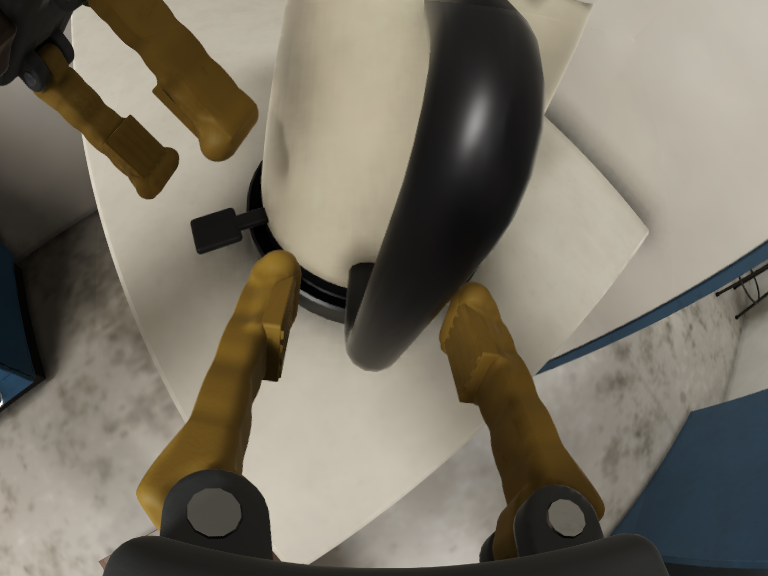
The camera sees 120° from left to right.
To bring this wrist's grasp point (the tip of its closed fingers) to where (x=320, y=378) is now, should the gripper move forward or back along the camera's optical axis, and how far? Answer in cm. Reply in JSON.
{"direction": "forward", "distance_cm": 8.7}

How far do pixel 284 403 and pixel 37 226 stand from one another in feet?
4.94

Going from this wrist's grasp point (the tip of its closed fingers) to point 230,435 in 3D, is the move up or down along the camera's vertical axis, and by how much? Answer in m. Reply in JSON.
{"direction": "down", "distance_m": 0.023}

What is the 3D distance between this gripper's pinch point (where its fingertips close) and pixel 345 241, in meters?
0.06

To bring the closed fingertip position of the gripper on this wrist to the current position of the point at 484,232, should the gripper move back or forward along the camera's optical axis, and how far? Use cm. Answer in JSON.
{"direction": "back", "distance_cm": 7.1}

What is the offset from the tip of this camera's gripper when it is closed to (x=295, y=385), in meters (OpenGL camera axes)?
(-0.051, -0.055, -0.081)

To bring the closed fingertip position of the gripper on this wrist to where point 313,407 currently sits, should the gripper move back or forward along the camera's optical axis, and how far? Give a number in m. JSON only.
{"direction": "forward", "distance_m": 0.078}

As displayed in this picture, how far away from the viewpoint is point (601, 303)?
1.677 feet

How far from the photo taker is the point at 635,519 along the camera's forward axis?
99.1cm

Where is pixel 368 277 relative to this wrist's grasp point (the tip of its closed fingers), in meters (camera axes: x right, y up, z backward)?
(-0.004, 0.011, -0.048)

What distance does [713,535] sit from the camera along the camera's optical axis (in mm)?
609

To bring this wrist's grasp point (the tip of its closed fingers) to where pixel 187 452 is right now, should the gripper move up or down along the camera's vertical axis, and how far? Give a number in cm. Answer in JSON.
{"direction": "down", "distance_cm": 2.5}

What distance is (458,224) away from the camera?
6.4cm

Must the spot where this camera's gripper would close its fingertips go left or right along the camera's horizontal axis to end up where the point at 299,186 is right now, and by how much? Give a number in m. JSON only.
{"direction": "left", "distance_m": 0.036}

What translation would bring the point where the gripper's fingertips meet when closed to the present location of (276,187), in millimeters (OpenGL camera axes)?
(-53, 58, -47)

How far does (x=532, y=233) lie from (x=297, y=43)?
26.4 centimetres

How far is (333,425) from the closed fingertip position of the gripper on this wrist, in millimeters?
112

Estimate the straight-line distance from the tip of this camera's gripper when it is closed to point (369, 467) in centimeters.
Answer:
12.5

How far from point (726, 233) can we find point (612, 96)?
0.704 ft

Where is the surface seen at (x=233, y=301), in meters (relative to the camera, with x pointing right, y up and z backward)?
(-0.100, -0.009, -0.230)
